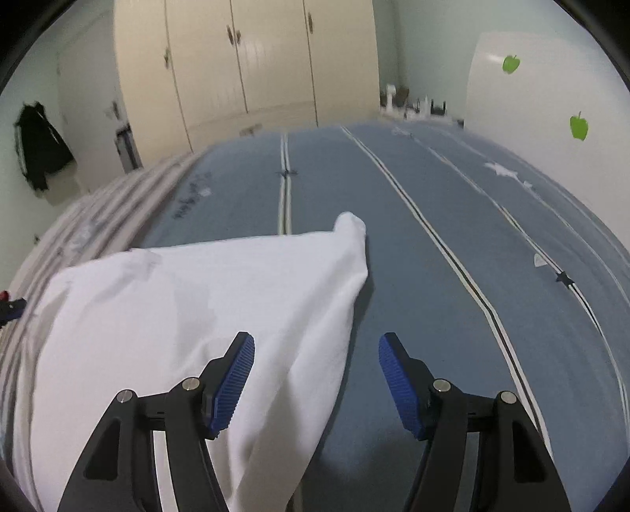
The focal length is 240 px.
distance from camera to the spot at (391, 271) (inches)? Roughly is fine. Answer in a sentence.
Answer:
The depth of the spot at (391, 271) is 9 inches.
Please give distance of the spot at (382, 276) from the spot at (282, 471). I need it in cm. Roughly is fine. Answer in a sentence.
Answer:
distance from the spot at (382, 276) to the spot at (282, 471) is roughly 18 centimetres
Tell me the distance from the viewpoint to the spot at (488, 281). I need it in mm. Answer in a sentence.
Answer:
The spot at (488, 281) is at a depth of 199 millimetres.
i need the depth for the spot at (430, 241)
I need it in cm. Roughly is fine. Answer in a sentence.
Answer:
The spot at (430, 241) is at a depth of 25 centimetres.
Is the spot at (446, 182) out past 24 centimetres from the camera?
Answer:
yes
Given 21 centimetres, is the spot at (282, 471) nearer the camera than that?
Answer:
yes
